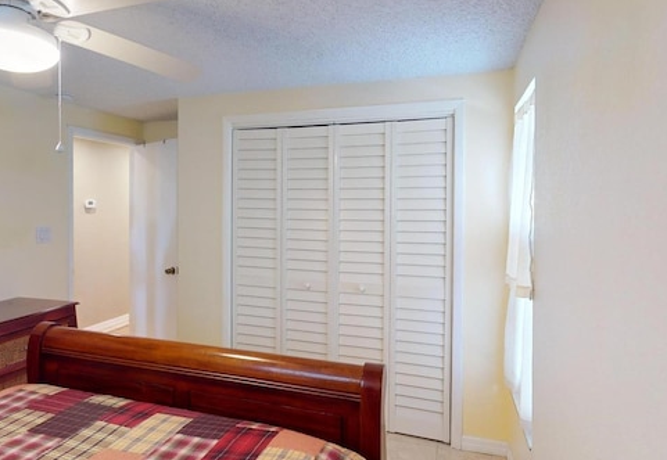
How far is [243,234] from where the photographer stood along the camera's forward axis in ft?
10.0

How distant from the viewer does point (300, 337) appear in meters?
2.94

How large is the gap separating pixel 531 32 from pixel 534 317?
1257 millimetres

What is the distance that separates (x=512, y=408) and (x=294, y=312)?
1.45 m

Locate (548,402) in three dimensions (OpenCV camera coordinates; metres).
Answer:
(0.76, 0.62, 1.56)

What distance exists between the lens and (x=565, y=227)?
1.38 metres

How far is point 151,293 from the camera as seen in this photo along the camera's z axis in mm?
3760

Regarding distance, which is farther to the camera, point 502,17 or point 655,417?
point 502,17

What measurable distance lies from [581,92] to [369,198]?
1.63 meters

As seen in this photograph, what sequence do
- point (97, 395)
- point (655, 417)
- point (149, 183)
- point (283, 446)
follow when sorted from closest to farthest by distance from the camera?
point (655, 417), point (283, 446), point (97, 395), point (149, 183)

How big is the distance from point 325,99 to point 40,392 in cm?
227

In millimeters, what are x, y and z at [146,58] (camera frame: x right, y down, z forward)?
(-683, -622, 1476)

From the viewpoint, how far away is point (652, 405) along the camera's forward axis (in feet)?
2.67

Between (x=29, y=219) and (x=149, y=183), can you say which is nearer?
(x=29, y=219)

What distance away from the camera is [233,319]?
121 inches

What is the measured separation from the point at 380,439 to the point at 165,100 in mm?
2848

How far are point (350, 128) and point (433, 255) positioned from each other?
3.26 ft

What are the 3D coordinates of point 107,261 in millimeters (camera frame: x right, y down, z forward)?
(-2612, 360, 4624)

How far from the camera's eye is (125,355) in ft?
5.42

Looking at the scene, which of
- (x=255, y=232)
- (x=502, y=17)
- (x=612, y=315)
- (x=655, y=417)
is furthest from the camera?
(x=255, y=232)

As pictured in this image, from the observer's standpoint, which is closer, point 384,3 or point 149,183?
point 384,3

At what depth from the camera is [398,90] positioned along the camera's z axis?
272 centimetres

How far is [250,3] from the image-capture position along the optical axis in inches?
66.2
